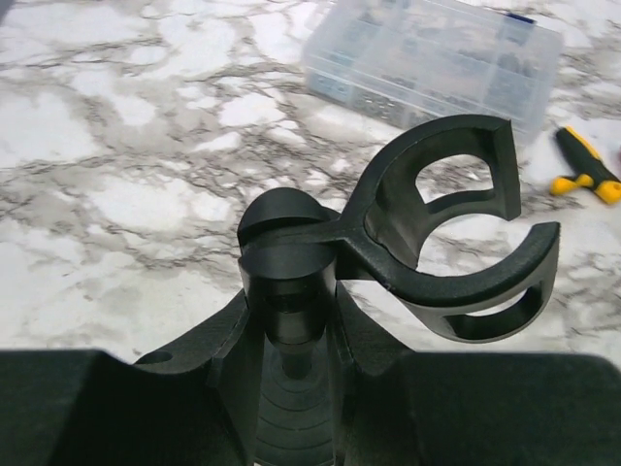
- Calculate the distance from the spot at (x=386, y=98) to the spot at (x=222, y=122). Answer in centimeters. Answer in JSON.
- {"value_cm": 14.2}
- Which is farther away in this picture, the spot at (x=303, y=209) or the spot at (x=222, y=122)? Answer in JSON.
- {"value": "spot at (x=222, y=122)"}
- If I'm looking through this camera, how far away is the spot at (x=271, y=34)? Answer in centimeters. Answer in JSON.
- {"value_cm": 38.7}
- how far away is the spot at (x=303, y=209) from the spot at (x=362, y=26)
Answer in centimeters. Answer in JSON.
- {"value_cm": 29.0}
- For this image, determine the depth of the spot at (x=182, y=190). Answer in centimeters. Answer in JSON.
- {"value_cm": 30.1}
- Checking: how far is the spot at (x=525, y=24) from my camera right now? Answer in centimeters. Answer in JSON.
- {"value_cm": 34.1}
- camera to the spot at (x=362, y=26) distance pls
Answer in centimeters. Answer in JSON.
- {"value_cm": 33.4}
